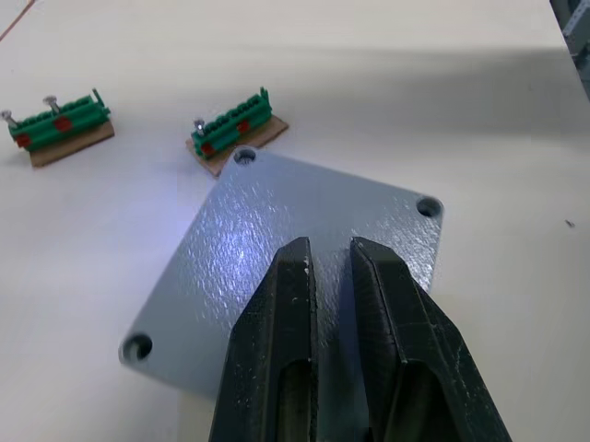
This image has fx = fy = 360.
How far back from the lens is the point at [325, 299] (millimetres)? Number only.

96

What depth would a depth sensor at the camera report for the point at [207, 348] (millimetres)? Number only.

92

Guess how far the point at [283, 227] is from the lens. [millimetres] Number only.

111

